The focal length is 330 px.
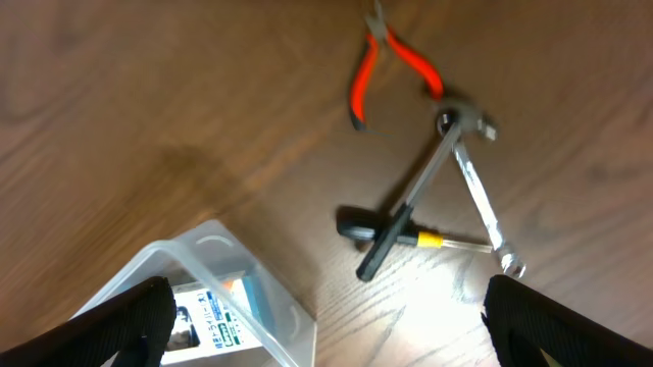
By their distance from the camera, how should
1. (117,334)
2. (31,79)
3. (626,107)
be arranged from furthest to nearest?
(31,79) > (626,107) > (117,334)

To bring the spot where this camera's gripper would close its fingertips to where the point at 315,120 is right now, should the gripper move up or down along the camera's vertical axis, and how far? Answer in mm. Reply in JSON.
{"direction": "up", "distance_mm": 93}

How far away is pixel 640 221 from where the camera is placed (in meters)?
0.298

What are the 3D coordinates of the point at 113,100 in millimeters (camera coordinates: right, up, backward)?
(-211, 82, -330)

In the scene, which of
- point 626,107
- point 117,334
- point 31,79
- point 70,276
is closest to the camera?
point 117,334

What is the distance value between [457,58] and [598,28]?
0.375 feet

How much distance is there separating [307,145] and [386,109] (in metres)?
0.080

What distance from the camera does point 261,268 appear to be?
1.129 ft

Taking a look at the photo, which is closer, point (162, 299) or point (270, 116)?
point (162, 299)

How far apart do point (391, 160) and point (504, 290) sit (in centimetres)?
23.2

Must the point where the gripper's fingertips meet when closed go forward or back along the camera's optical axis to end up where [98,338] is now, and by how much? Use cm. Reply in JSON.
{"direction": "back", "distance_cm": 3.0}

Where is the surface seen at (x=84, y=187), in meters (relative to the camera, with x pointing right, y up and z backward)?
(-0.256, -0.005, -0.351)

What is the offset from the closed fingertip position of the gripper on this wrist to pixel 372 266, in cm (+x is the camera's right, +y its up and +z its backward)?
(4.6, -4.3, -20.9)

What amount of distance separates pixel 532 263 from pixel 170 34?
0.409 metres

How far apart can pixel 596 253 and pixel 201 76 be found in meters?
0.410

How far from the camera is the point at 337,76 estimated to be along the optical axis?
30.4 cm

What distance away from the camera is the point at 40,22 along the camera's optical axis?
1.057 ft

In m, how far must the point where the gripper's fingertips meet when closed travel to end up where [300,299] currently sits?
0.271

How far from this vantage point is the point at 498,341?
0.292ft

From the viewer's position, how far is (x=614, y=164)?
292 mm

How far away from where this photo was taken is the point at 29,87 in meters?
0.336

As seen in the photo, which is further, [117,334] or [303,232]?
[303,232]

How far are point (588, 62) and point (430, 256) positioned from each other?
21.8 centimetres

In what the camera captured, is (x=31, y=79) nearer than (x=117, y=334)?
No

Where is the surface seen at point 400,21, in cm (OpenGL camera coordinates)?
(6.8, 14.1, -28.9)

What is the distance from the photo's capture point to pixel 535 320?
0.074 metres

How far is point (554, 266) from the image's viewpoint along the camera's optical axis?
315 mm
